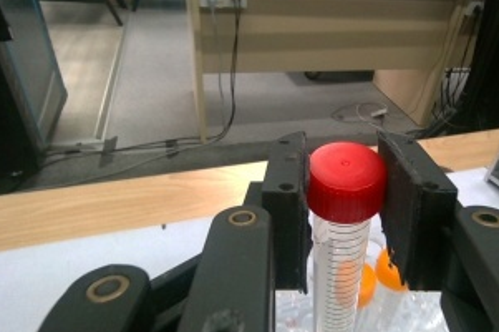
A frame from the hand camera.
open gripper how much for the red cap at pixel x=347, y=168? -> About 1.9 cm
